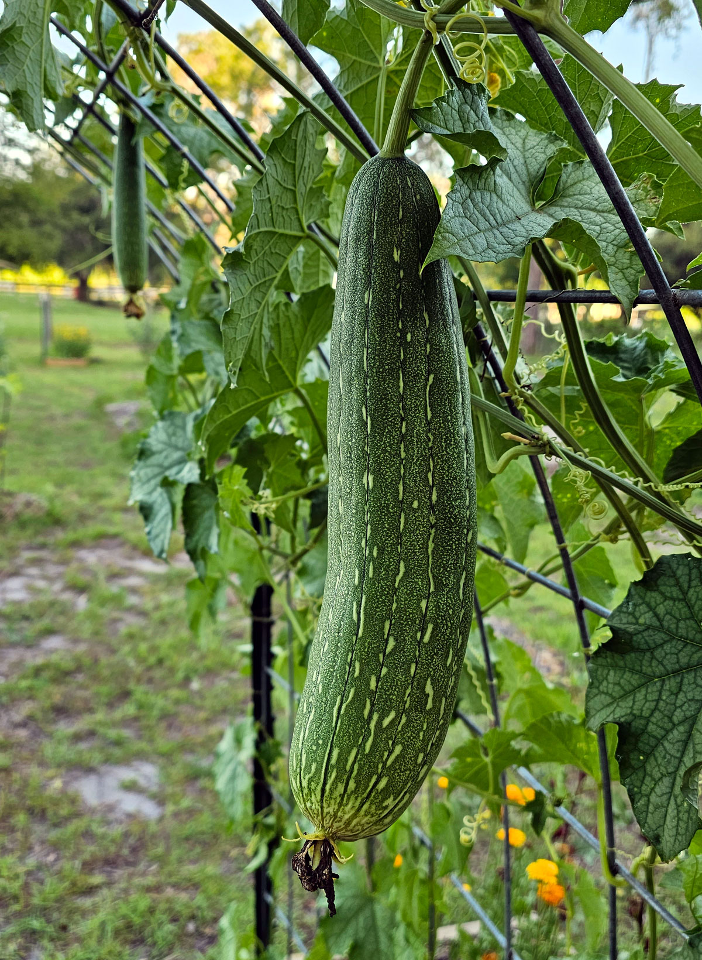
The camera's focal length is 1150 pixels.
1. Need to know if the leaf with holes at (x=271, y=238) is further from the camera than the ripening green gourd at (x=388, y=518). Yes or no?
Yes
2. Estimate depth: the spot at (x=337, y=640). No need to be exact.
Approximately 59 cm
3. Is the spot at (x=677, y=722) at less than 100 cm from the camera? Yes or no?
Yes
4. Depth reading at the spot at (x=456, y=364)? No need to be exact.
Approximately 59 cm
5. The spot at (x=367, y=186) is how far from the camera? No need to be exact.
Approximately 59 cm
